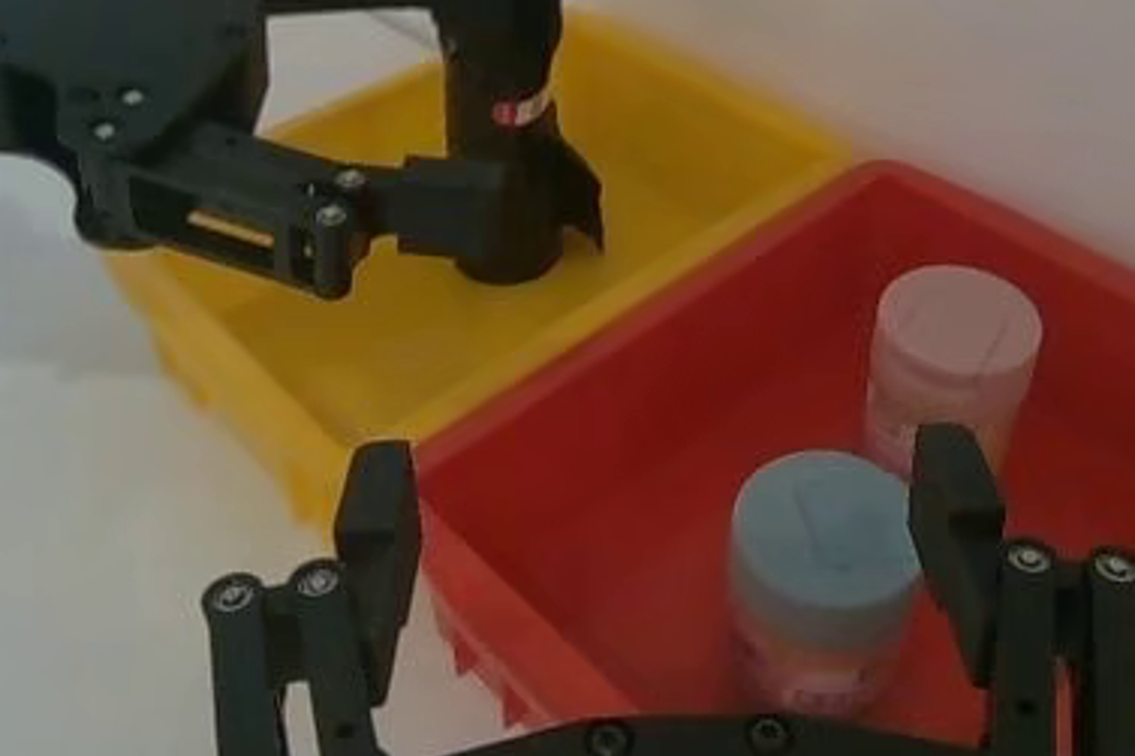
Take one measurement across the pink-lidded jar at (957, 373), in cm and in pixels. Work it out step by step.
Real span ≈ 4.8 cm
Opposite edges: (870, 365), (1031, 381)
Apparent span = √((1031 − 870)² + (381 − 365)²) = 162 px
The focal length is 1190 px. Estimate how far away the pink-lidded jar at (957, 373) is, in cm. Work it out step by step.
Depth = focal length × real span ÷ apparent span = 1190 × 4.8 ÷ 162 = 35.3 cm
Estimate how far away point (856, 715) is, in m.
0.32
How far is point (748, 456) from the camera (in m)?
0.42
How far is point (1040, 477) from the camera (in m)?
0.41
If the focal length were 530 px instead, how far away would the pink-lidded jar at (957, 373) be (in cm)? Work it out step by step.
Depth = focal length × real span ÷ apparent span = 530 × 4.8 ÷ 162 = 15.7 cm
